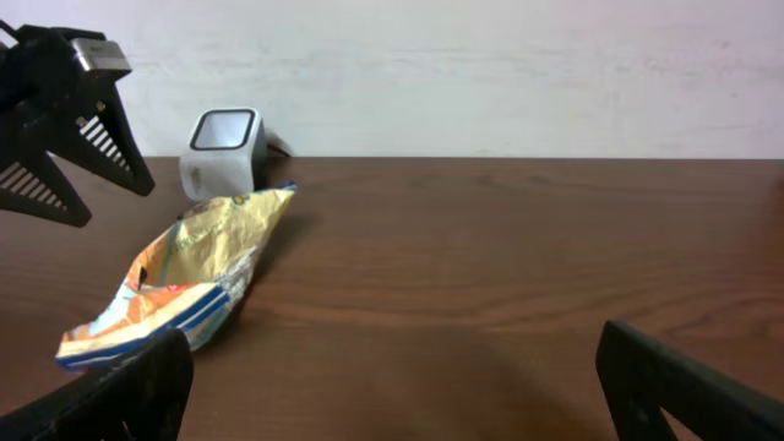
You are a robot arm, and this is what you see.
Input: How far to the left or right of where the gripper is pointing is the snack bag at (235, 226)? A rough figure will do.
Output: Left 131 millimetres
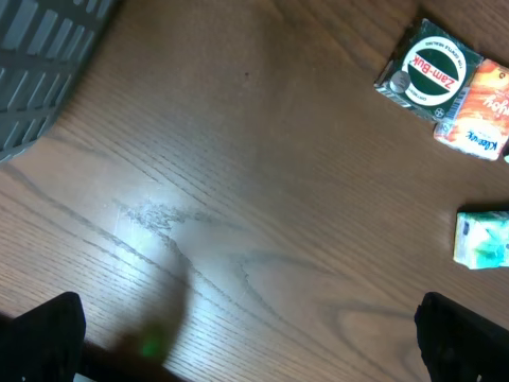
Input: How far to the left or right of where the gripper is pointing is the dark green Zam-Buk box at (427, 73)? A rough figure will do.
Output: Right 152 millimetres
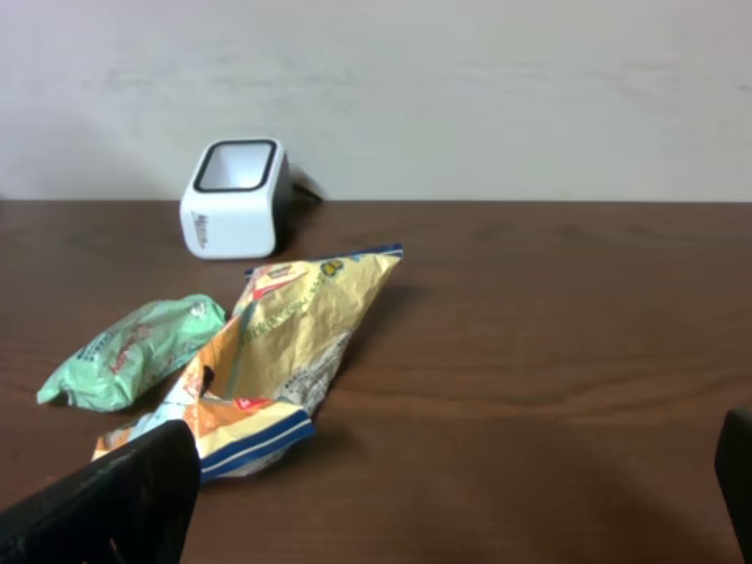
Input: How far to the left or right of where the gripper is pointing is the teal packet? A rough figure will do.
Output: Left 202 millimetres
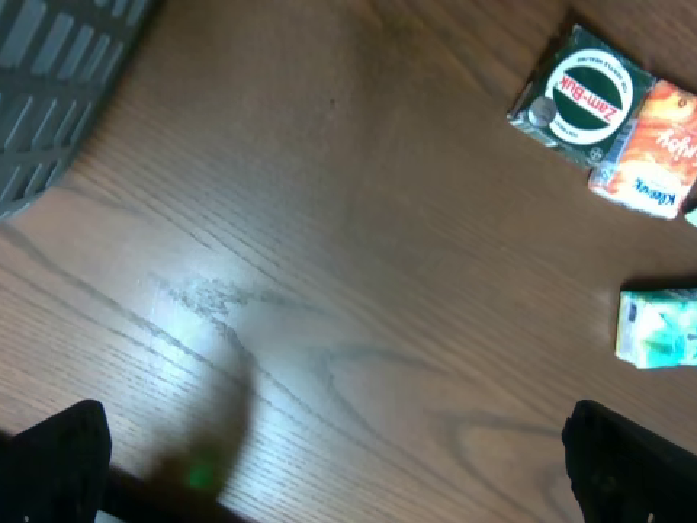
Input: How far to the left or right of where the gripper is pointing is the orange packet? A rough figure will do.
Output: Right 196 millimetres
